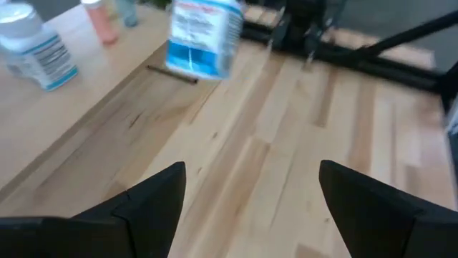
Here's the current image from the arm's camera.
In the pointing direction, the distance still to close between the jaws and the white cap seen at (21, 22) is 6 inches.
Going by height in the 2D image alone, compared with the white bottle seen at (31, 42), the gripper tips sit lower.
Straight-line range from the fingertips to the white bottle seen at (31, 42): 11 inches.
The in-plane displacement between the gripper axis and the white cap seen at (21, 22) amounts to 9 inches left and 3 inches up.
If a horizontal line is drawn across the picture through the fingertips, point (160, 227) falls below it.
